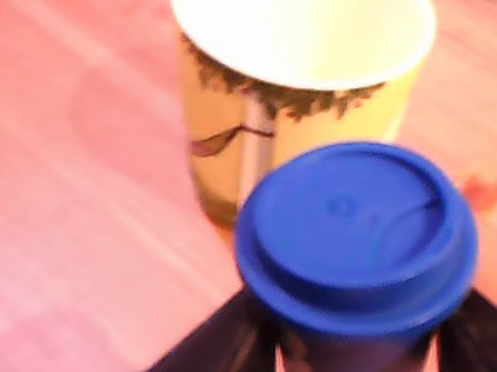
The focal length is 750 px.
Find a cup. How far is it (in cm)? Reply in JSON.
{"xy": [307, 32], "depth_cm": 28.1}
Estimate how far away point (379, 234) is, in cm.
10.2
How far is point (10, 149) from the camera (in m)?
0.279
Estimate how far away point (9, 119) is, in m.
0.290
